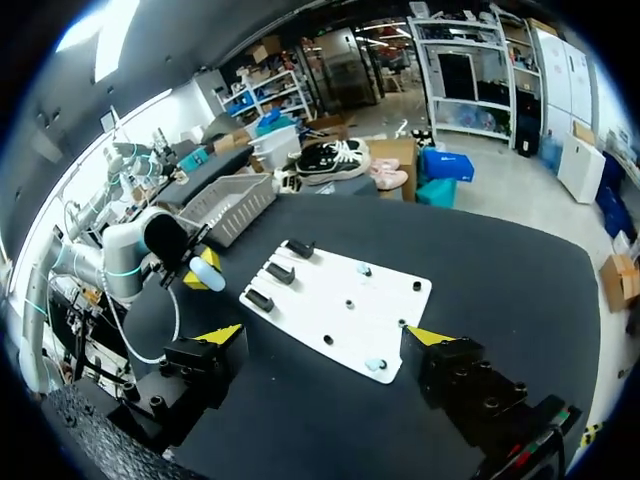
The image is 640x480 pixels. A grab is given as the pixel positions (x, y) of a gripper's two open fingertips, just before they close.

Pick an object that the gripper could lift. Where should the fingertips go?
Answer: [[256, 314], [271, 294]]

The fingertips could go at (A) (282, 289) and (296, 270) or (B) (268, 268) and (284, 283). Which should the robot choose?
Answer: A

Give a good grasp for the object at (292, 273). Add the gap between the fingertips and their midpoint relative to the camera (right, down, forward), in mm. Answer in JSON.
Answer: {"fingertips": [[269, 290], [290, 261]], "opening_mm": 68, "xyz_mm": [-78, 44, 369]}

